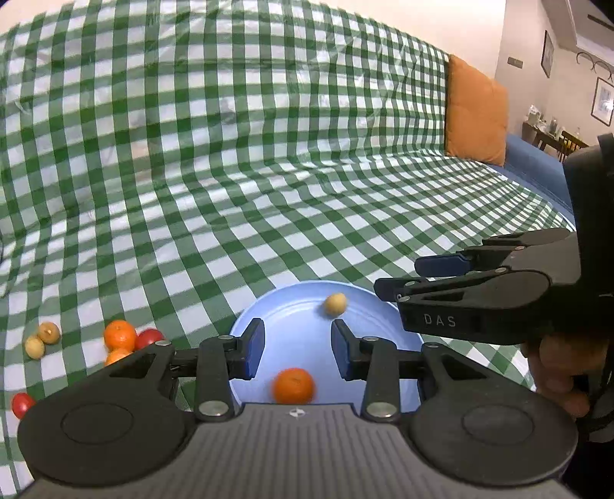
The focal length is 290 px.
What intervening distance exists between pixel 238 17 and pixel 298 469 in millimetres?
655

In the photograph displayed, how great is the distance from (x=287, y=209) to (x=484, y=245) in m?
0.34

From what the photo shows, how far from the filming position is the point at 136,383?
6.3 centimetres

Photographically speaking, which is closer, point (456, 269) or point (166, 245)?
point (456, 269)

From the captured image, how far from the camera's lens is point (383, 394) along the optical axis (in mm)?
65

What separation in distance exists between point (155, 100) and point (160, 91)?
2.0 cm

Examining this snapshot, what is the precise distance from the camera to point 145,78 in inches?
14.71

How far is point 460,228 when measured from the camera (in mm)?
531

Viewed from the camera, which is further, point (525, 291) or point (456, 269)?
point (456, 269)

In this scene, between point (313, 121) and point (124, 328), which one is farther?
point (313, 121)

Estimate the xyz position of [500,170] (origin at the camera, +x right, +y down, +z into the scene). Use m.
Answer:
(0.918, -0.391, 1.021)

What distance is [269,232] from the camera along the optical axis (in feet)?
1.40

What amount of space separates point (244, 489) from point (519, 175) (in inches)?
60.25

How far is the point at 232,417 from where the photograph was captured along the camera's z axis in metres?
0.06

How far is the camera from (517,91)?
1.88 meters

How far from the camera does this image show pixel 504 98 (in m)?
0.93

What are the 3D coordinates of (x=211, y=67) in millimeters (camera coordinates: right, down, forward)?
(-169, -363, 443)
